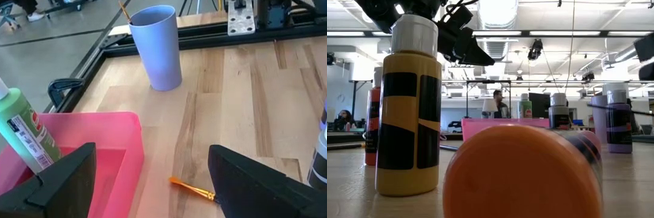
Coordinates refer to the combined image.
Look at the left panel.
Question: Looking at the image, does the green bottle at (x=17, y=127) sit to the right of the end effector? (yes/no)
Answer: no

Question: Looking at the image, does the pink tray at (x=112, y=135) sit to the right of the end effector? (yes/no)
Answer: no

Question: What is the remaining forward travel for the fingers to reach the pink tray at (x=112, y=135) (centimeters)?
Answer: 23.7 centimeters

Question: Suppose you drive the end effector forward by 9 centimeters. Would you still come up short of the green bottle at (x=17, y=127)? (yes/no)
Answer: yes

